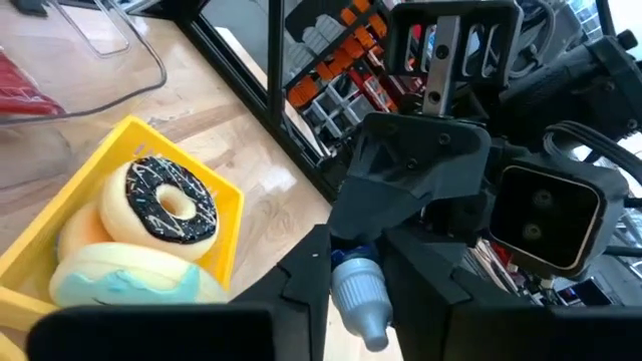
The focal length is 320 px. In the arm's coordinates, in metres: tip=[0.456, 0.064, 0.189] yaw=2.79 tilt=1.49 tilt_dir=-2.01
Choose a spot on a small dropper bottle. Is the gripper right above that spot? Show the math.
Small dropper bottle: at (358, 294)
Where the gripper would land: (353, 237)
Error right in the image ≈ 0.001 m
Error up in the image ≈ -0.023 m
Image right, in the arm's axes = (cos(yaw), sin(yaw)) = (cos(2.79), sin(2.79)) = (-0.939, 0.344)
Image up, in the arm's axes = (-sin(yaw), cos(yaw)) = (-0.344, -0.939)
Move = error right · image right + error up · image up = 0.001 · (-0.939, 0.344) + (-0.023) · (-0.344, -0.939) = (0.007, 0.022) m
New position = tip + move = (0.456, 0.064) + (0.007, 0.022) = (0.463, 0.086) m
Length of the move = √(0.007² + 0.022²) = 0.023 m
Lined up (within 0.02 m)? 0.023 ≥ 0.02, so no
